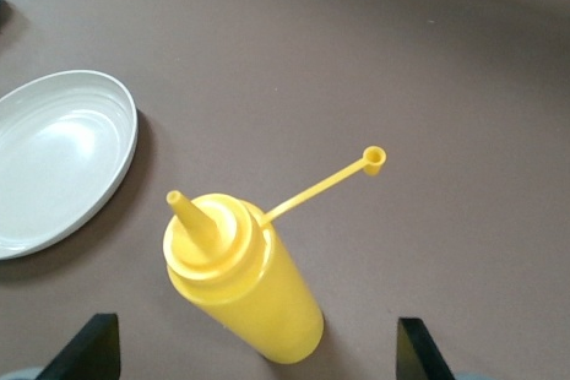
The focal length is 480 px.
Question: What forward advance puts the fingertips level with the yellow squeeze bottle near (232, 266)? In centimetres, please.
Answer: 1.8 centimetres

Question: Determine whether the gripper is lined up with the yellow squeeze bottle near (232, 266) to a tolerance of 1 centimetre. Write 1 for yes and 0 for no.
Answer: 0

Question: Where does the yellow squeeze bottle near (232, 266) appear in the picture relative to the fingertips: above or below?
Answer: above

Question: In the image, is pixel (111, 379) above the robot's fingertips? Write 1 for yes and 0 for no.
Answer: 0

